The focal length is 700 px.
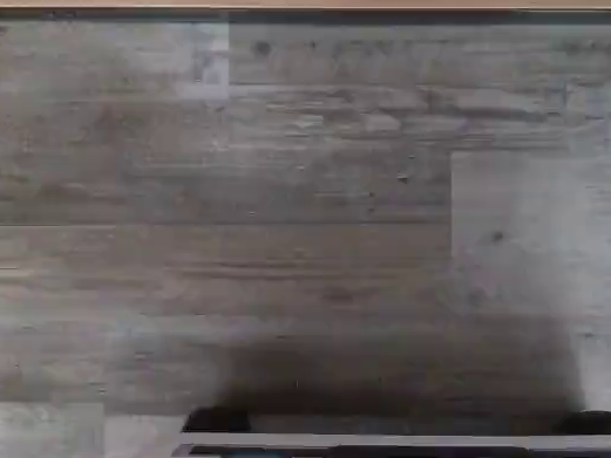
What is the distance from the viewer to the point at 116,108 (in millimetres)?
802

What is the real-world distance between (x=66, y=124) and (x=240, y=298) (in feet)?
0.899

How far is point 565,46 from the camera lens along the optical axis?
77.2 centimetres

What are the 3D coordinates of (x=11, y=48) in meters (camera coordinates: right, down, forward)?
(-0.327, -0.200, 0.808)

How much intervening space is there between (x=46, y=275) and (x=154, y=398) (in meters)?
0.182

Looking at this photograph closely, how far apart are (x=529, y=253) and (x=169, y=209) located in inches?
15.86

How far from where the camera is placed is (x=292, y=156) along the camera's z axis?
0.789m

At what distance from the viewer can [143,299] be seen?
797mm

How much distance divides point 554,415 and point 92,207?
561 millimetres

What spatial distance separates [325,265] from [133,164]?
24.2cm

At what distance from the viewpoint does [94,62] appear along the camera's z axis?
31.63 inches

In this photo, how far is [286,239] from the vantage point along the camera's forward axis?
78.9 centimetres

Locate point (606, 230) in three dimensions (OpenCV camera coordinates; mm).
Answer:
(331, 1, 767)

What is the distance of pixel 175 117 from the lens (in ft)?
2.617

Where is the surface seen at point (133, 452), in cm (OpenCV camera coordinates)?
(-19.1, 24.9, 79.5)

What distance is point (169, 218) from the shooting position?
797 millimetres

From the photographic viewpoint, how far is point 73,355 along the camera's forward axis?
80.1 centimetres

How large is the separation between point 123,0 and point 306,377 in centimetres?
44.2
